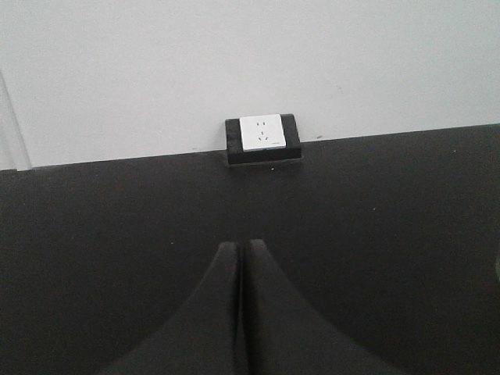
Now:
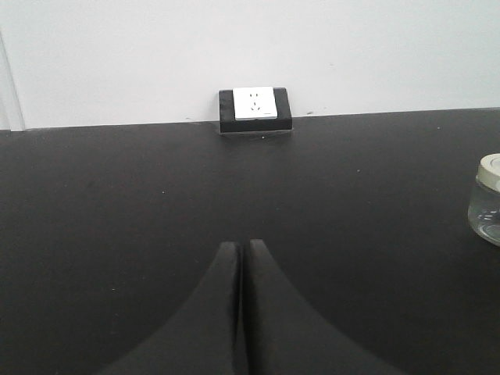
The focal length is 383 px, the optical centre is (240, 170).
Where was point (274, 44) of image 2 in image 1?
[279, 71]
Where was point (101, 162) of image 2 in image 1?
[108, 206]
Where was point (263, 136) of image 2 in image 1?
[272, 167]
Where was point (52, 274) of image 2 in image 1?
[61, 352]
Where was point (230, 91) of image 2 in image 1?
[237, 121]
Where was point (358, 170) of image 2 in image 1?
[373, 207]
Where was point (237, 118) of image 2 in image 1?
[244, 149]
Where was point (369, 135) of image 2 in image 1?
[383, 162]
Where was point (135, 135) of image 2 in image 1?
[142, 171]
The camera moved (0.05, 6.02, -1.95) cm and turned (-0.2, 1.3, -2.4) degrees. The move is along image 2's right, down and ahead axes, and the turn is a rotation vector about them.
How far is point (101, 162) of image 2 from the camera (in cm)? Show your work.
Match in image 1: (108, 206)
Lens distortion: small
Corrected for the turn = (108, 206) rotated by (0.2, -1.3, 2.4) degrees = (97, 199)
Disparity in y = 199 - 162 = 37 px
Pixels from centre = 199 - 170 = 29 px
Depth = (focal length * move down - pixels from centre * move ahead) / disparity = (383 * 6.02 - 29 * (-1.95)) / 37 = (2305.66 - (-56.55)) / 37 = 2362.21 / 37 = 63.8 cm
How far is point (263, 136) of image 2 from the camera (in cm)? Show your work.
Match in image 1: (272, 167)
Lens distortion: small
Corrected for the turn = (272, 167) rotated by (0.2, -1.3, 2.4) degrees = (263, 167)
Disparity in y = 167 - 136 = 31 px
Pixels from centre = 167 - 170 = -3 px
Depth = (focal length * move down - pixels from centre * move ahead) / disparity = (383 * 6.02 - (-3) * (-1.95)) / 31 = (2305.66 - 5.85) / 31 = 2299.81 / 31 = 74.2 cm
